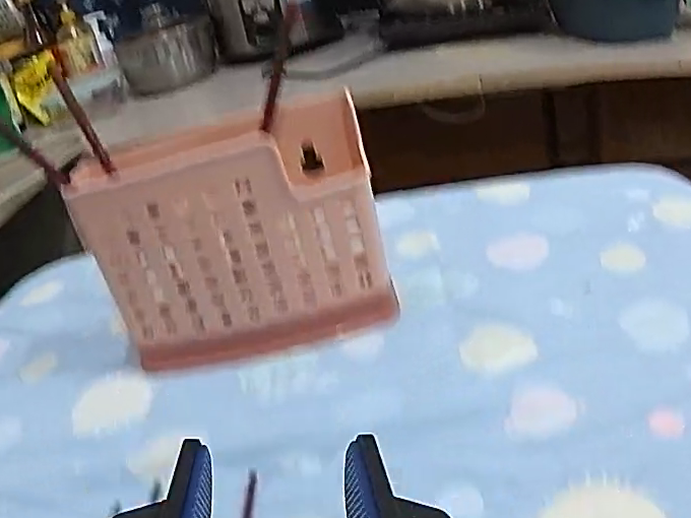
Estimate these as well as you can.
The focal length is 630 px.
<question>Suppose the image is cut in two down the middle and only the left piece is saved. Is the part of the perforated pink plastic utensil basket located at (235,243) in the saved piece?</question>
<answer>yes</answer>
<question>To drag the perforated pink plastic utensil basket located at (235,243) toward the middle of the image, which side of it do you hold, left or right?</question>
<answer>right</answer>
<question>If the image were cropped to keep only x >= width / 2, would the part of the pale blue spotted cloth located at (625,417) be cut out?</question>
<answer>no</answer>
